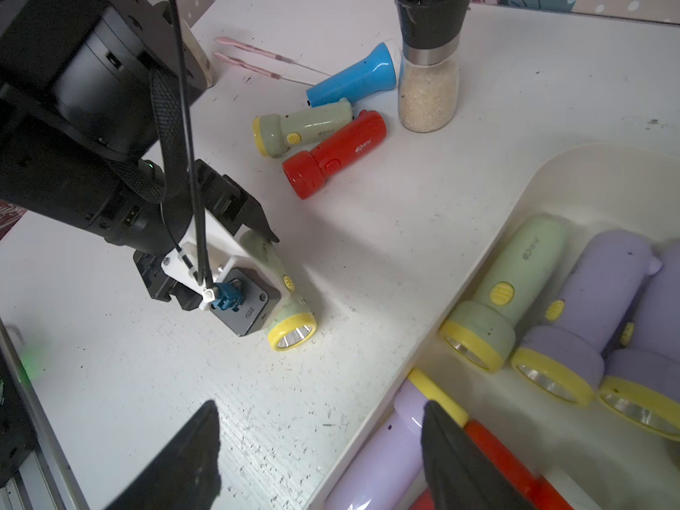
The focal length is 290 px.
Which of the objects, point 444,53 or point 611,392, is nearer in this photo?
point 611,392

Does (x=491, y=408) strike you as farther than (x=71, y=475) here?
No

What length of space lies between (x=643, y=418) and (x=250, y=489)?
28.9 cm

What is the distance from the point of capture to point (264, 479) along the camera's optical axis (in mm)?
245

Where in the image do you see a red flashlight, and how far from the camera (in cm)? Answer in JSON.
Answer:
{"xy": [338, 151], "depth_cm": 31.1}

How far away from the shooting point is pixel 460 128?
1.072 ft

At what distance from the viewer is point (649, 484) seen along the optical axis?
20.0cm

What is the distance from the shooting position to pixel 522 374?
8.88 inches

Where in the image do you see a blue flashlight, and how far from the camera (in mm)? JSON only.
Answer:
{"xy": [352, 79], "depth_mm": 342}

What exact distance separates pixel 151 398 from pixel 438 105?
416 mm

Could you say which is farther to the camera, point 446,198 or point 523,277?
point 446,198

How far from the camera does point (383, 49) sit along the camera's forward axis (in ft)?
1.09

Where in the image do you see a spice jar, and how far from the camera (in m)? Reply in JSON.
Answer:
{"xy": [426, 97], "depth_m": 0.295}

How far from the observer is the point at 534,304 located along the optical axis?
9.57 inches

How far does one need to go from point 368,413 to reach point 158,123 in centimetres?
24.7

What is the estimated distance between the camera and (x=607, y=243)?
0.724 ft

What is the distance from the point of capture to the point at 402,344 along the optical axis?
0.26m

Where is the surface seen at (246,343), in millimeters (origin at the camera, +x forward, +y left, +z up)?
(292, 98, -86)

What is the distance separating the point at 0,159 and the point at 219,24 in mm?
544

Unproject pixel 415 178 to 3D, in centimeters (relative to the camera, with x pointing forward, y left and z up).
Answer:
(31.7, -8.0, 7.7)
